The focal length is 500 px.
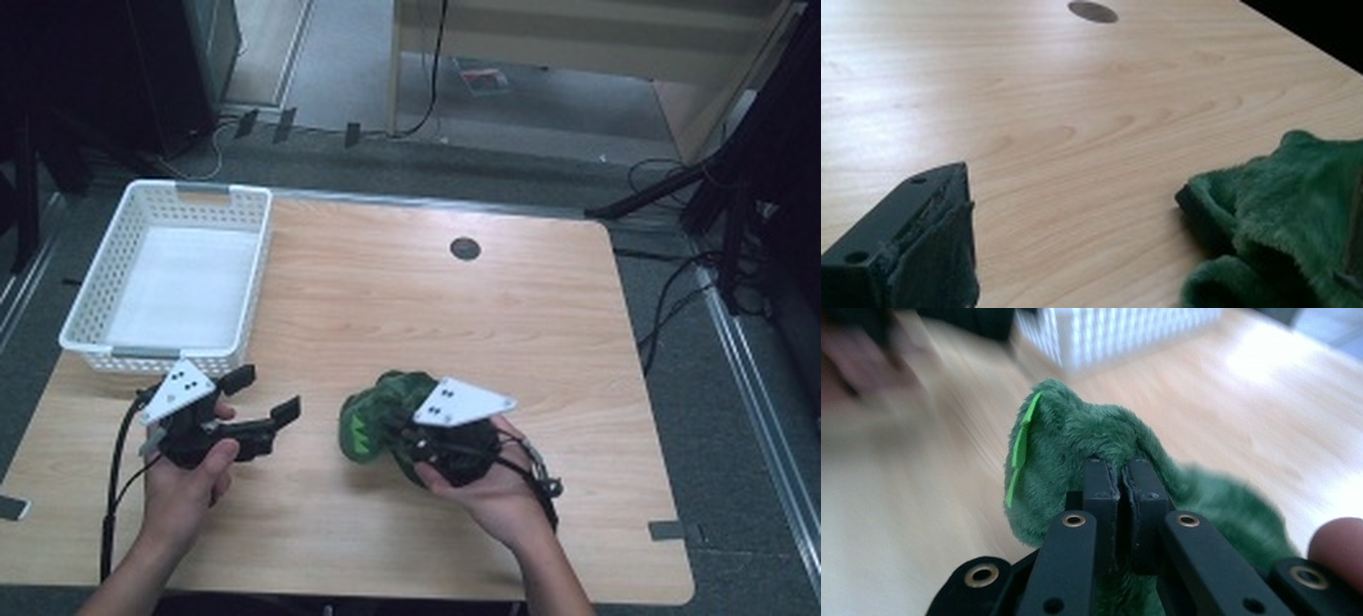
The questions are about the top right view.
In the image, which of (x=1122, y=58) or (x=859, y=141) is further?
(x=1122, y=58)

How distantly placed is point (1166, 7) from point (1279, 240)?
16.04 inches

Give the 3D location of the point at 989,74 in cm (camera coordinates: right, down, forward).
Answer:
(-6.8, -5.3, 34.1)

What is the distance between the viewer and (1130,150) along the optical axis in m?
0.31

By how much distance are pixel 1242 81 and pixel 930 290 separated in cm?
40.5

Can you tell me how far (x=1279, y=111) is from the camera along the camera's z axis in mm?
409

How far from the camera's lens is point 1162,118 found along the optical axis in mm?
349

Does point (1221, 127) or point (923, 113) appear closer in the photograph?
point (923, 113)

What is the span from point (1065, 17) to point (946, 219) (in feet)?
1.29

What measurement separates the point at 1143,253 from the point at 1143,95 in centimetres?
16.2

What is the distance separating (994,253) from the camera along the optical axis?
0.712ft

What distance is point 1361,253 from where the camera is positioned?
9.0 cm

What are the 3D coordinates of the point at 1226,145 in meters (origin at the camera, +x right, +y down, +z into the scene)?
(0.093, -0.005, 0.341)

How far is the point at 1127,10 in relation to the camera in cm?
51.0

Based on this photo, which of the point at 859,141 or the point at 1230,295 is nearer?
the point at 1230,295

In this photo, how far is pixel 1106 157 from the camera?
0.29 meters

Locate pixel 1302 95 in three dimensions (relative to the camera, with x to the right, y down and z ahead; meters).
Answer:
(0.191, -0.053, 0.448)

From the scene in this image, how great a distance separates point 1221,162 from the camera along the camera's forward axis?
1.060 feet

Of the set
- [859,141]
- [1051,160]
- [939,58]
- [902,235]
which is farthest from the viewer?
[939,58]

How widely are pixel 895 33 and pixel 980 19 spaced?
0.07 m

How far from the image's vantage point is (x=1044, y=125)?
0.31 meters

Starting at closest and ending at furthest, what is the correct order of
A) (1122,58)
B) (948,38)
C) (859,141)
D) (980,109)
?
(859,141)
(980,109)
(948,38)
(1122,58)

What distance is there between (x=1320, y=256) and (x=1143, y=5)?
0.41 m
